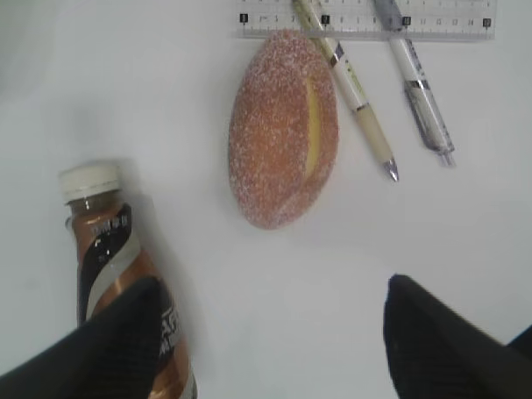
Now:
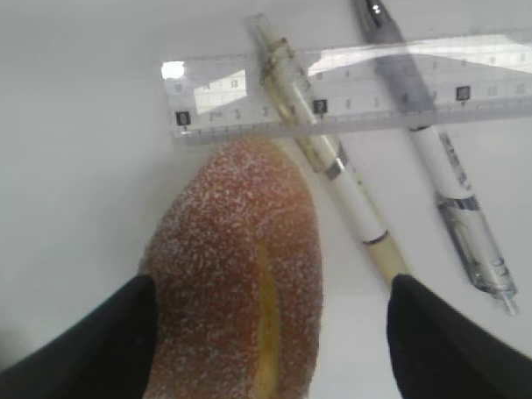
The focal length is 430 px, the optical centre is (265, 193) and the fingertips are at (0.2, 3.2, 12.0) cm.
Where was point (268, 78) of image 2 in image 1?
out of view
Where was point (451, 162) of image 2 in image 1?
[412, 56]
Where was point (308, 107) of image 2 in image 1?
[318, 19]
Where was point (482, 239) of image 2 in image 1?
[432, 110]
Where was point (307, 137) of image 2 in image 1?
[317, 38]
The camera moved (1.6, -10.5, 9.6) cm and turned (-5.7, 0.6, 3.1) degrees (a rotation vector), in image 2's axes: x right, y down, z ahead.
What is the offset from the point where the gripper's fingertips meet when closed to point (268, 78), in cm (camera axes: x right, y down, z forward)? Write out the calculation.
Match in image 1: out of view, so can't triangulate
Depth by eye ≈ 15.3 cm
Right of the camera = (x - centre x) × depth / focal length = (268 - 265) × 15.3 / 430 = 0.1 cm
Down from the camera = (y - centre y) × depth / focal length = (78 - 193) × 15.3 / 430 = -4.1 cm
From the fingertips = (right, down, depth) - fingertips = (0.1, -4.1, 15.3) - (0.2, 3.2, 12.0) = (-0.1, -7.3, 3.3) cm
Would the fingertips close on that exact spot? no
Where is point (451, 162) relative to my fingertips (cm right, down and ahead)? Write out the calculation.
Match in image 1: (412, 56)
Lens distortion: small
Without the rotation = (412, 56) rotated by (5.7, -0.6, -3.1) degrees = (404, 0)
Shift in y = 0 - 162 = -162 px
Pixels from centre = 0 - 193 = -193 px
Depth = (focal length × move down - pixels from centre × move ahead) / shift = (430 × (-10.5) - (-193) × 9.6) / (-162) = (-4515 - (-1852.8)) / (-162) = -2662.2 / (-162) = 16.4 cm
Right of the camera = (x - centre x) × depth / focal length = (451 - 265) × 16.4 / 430 = 7.1 cm
Down from the camera = (y - centre y) × depth / focal length = (162 - 193) × 16.4 / 430 = -1.2 cm
From the fingertips = (right, down, depth) - fingertips = (7.1, -1.2, 16.4) - (0.2, 3.2, 12.0) = (6.9, -4.4, 4.4) cm
Would the fingertips close on that exact spot? no
